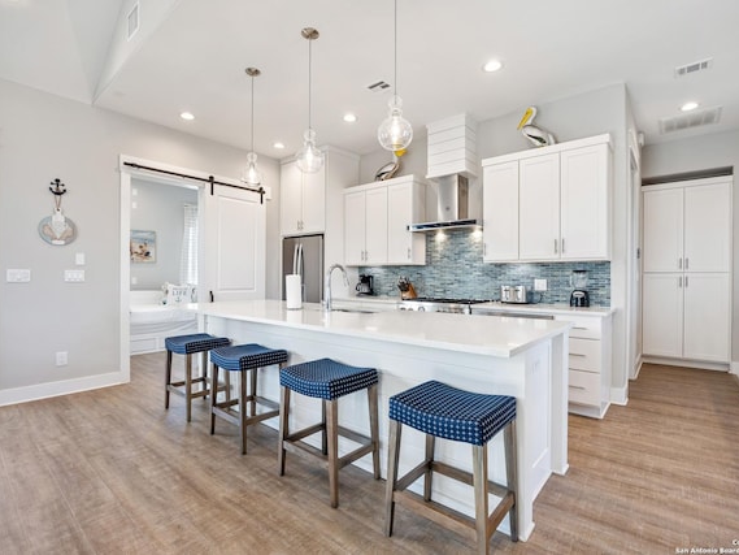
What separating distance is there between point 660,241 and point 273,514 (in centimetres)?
547

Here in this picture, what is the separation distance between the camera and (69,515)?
1848 mm

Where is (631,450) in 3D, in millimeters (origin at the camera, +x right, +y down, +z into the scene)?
(1743, 1148, 2515)

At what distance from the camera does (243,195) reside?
16.9 ft

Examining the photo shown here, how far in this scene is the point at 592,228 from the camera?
3350mm

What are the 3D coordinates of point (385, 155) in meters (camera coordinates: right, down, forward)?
(0.22, -1.73, 5.37)

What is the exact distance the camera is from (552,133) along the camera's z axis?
3.77 meters

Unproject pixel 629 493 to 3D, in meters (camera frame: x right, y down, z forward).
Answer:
(1.38, 1.15, 2.02)

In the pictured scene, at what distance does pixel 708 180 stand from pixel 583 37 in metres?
3.18

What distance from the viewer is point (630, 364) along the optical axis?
3901 millimetres

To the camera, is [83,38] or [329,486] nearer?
[329,486]

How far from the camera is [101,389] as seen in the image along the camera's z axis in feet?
12.7

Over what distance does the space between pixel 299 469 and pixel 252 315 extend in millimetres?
1029

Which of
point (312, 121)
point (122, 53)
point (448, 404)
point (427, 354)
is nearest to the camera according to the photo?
point (448, 404)

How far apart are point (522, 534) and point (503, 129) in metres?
3.78

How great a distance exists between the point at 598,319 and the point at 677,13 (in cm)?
215

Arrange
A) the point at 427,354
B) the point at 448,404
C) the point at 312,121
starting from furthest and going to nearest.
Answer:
the point at 312,121 > the point at 427,354 > the point at 448,404

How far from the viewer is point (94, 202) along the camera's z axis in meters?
3.92

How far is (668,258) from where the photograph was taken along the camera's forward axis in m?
4.86

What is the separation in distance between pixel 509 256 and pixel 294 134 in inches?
116

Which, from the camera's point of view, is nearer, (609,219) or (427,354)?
(427,354)

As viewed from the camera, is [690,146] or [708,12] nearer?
[708,12]

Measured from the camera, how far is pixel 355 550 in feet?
5.25
